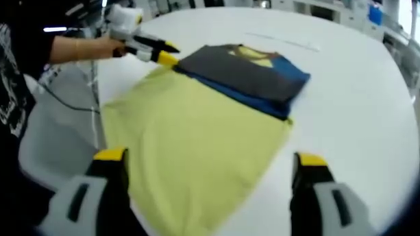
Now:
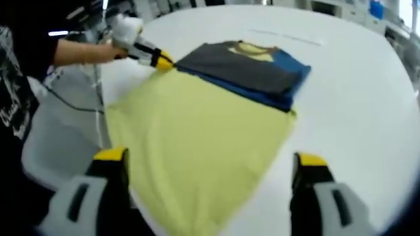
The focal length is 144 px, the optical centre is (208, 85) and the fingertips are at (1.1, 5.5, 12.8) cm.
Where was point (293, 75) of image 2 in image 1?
[292, 83]
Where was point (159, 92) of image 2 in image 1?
[156, 94]
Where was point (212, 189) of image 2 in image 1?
[204, 194]
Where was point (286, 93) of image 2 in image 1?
[284, 101]
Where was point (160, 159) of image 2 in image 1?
[155, 161]
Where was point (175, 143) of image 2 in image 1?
[169, 145]
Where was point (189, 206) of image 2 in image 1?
[181, 209]
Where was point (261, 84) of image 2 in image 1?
[259, 91]
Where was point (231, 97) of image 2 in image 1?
[229, 102]
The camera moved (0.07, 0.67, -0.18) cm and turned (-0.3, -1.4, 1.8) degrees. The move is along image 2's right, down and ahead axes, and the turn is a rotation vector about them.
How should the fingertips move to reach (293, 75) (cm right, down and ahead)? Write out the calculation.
Same point in image 1: (292, 83)
Lens distortion: too large to triangulate
Depth ≈ 25.3 cm
Right of the camera ≈ 17.2 cm
Down from the camera ≈ -1.9 cm
Offset = (right, down, depth) - fingertips = (17.2, -1.9, 25.3) - (1.1, 5.5, 12.8) = (16.1, -7.4, 12.5) cm
Between the fingers? no
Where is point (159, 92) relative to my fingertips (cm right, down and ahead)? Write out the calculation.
Same point in image 1: (156, 94)
Lens distortion: small
With the camera's turn undone = (156, 94) rotated by (0.3, 1.4, -1.8) degrees = (160, 95)
Parallax in y = 95 - 92 = 3 px, too small to triangulate
Depth ≈ 32.0 cm
Right of the camera ≈ -11.3 cm
Down from the camera ≈ 1.8 cm
Offset = (right, down, depth) - fingertips = (-11.3, 1.8, 32.0) - (1.1, 5.5, 12.8) = (-12.4, -3.7, 19.2) cm
Between the fingers? no
